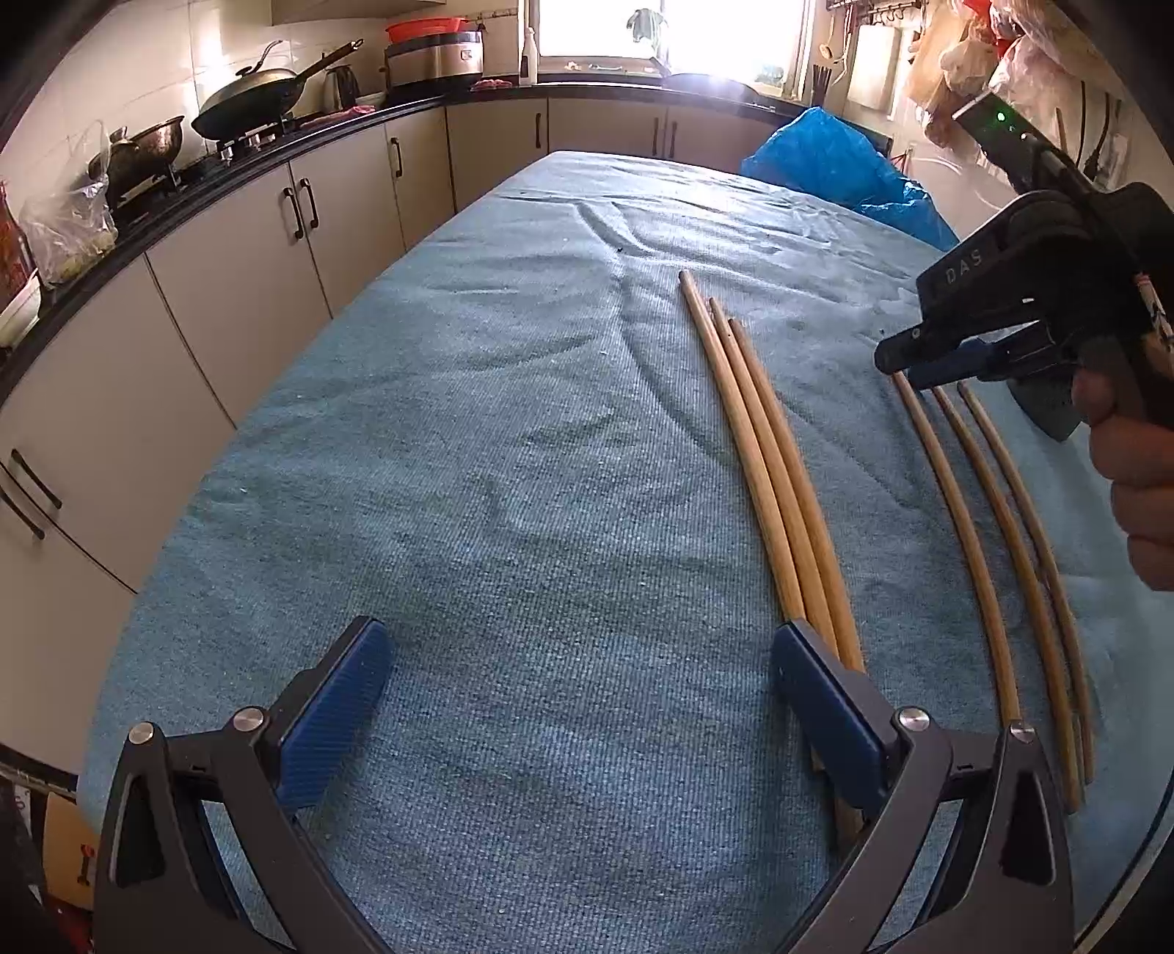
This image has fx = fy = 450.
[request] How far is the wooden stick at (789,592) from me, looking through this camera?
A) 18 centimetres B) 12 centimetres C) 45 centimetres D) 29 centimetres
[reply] B) 12 centimetres
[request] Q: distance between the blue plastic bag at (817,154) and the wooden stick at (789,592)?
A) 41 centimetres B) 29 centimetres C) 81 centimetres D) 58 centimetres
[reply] C) 81 centimetres
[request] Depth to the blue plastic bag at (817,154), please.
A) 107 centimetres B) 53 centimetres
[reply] B) 53 centimetres
